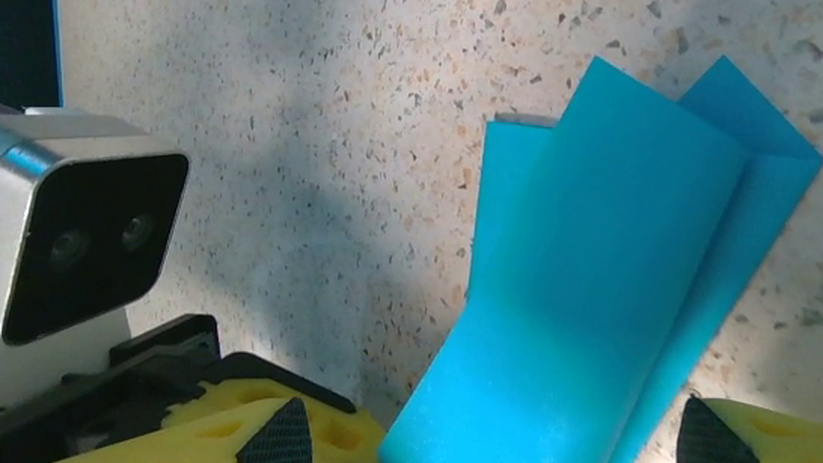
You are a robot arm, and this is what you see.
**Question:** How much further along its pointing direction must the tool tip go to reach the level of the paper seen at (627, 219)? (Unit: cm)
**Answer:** 2.0 centimeters or so.

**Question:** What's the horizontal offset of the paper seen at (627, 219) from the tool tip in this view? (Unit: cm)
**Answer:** Looks like 2.3 centimeters to the right.

